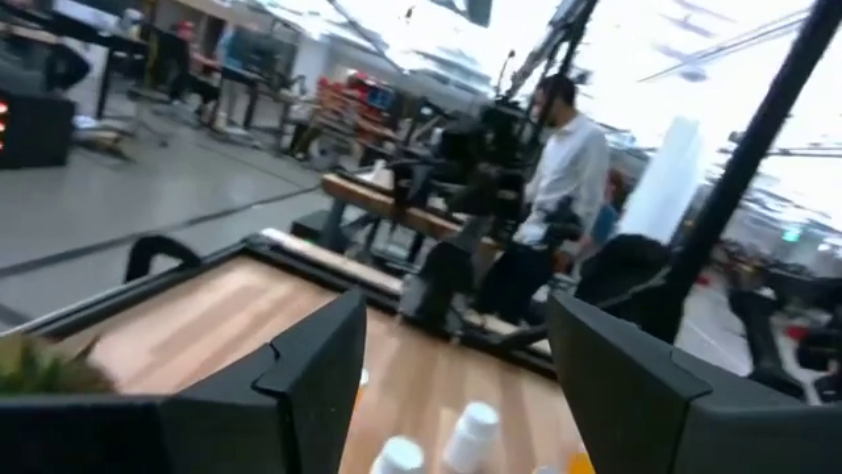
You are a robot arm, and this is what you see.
**The plant would end up on which side, left or right, if the picture were turned through 360°?
1) left 2) right**
1

**If the wrist turned the camera toward the plant, would it be turning left or right?
1) left 2) right**
1

**Tearing strips off a print of this image starting at its bottom, which of the white cap at <396, 447> or the plant is torn away first?
1) the plant 2) the white cap**
2

